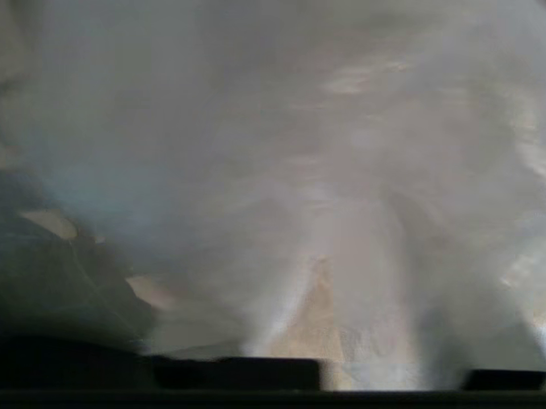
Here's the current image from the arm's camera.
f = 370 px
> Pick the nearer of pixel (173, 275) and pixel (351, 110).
pixel (351, 110)
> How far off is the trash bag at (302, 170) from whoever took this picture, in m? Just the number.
0.371
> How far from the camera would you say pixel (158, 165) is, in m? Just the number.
0.351
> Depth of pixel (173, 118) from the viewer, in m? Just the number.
0.326
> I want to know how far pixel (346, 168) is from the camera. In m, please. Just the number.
0.377
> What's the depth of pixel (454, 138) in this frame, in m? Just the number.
0.374
